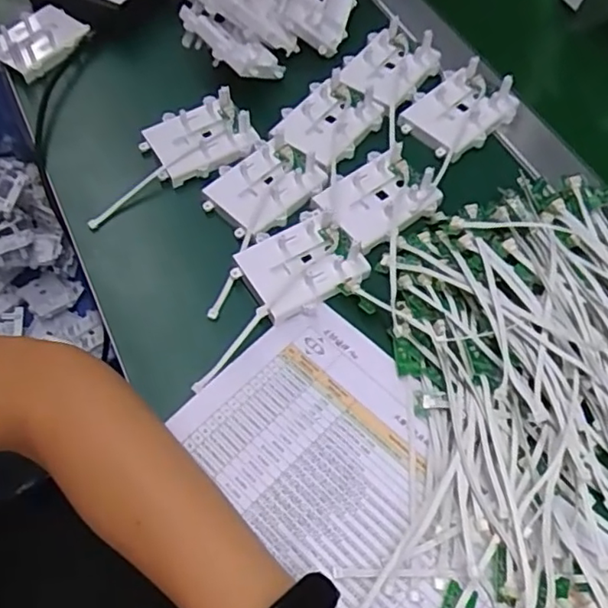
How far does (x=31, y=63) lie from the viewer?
0.51 metres

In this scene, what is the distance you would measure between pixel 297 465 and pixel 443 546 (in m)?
0.10

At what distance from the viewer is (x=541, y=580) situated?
33.2 cm

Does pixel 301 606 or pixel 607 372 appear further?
pixel 607 372

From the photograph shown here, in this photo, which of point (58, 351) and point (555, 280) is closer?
point (58, 351)

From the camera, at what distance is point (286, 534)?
1.131 feet

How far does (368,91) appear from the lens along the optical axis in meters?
0.50

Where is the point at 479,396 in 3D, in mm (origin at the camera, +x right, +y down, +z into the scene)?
(108, 58, 377)

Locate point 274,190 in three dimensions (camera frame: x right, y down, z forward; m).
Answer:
(-0.023, -0.086, 0.457)

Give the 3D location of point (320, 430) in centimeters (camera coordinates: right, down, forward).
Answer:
(1.0, 8.1, 37.7)

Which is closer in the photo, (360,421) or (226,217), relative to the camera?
(360,421)

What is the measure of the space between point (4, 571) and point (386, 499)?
334mm

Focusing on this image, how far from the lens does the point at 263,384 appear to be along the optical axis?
391 millimetres

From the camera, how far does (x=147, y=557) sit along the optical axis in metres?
0.29

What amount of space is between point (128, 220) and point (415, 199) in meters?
0.22

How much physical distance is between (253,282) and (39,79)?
0.926 ft

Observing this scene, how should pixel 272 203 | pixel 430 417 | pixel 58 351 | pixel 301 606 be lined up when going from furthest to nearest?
pixel 272 203 → pixel 430 417 → pixel 58 351 → pixel 301 606

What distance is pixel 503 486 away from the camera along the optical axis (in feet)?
1.18

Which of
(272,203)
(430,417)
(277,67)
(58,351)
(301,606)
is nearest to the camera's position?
(301,606)

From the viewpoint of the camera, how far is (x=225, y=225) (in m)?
0.45

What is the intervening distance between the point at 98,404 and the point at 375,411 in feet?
0.57

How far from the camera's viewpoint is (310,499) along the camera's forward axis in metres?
0.36
